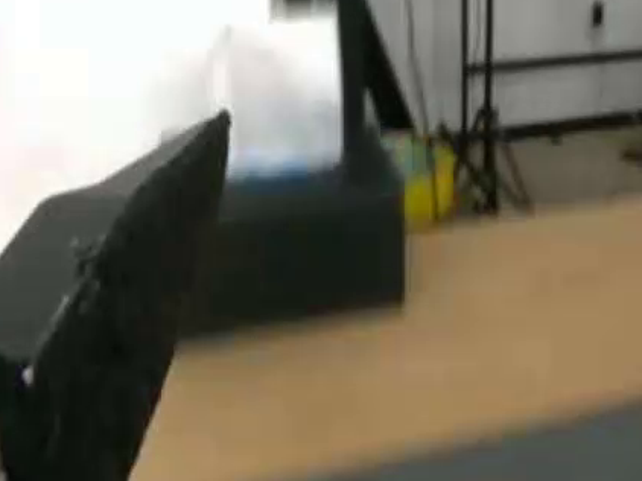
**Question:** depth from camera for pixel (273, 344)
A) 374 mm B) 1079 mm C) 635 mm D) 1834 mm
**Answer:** C

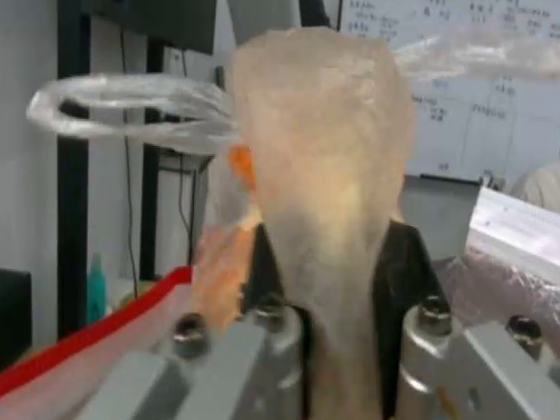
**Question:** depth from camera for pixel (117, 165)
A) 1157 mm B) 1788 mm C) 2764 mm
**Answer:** A

